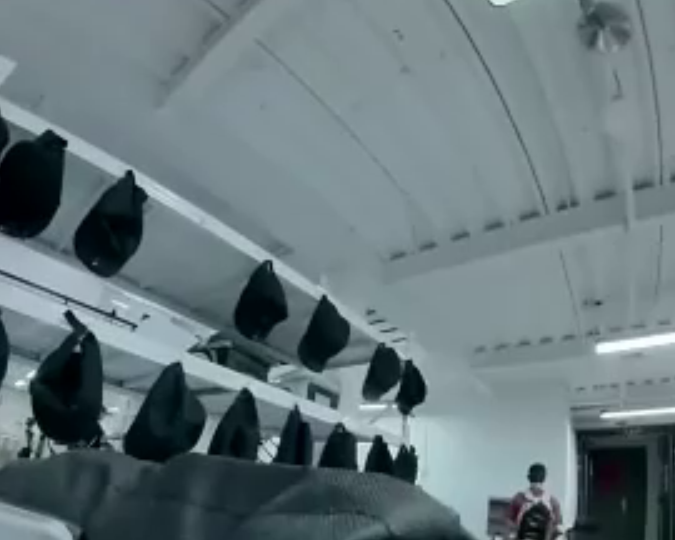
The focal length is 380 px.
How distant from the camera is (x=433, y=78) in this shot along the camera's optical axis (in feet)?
5.80

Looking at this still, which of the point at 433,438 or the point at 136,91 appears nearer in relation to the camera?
the point at 136,91

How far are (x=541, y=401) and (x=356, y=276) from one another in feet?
10.38

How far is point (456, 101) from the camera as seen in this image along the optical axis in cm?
185.5

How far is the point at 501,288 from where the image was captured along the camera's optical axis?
3196mm

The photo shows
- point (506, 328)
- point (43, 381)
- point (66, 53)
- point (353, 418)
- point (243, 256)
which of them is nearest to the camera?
point (43, 381)

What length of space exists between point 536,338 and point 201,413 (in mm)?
3985

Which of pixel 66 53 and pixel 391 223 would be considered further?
pixel 391 223

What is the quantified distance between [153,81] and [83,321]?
156.5 centimetres

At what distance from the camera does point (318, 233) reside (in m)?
2.79

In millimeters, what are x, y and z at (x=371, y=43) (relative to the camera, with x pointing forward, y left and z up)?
(1641, -175, 986)

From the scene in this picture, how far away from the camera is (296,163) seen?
88.90 inches

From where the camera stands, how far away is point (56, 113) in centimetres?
180.4

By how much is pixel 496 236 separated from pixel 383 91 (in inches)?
48.41

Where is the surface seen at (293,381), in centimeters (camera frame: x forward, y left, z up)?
(155.3, 17.8, -47.0)

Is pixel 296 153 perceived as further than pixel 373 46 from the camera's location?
Yes

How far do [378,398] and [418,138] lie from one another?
1.36m

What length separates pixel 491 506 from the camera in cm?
408.0

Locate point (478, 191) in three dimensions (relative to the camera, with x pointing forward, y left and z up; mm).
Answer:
(2345, -847, 484)

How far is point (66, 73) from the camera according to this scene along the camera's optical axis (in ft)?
5.32

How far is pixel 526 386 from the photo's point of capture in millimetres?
4669

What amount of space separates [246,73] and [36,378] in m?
1.69

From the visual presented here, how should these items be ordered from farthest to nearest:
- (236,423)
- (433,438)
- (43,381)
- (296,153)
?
(433,438) > (296,153) > (236,423) > (43,381)
